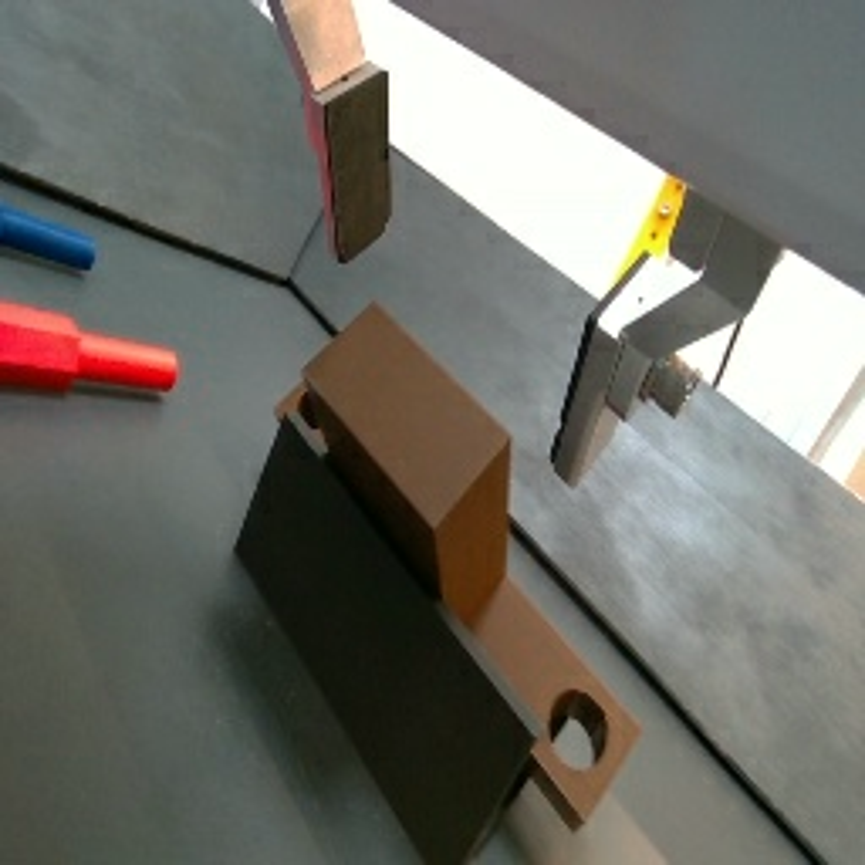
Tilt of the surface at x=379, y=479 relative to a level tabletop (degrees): 43
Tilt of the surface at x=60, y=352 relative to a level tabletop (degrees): 61
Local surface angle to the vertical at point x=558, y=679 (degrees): 42
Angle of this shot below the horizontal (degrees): 15
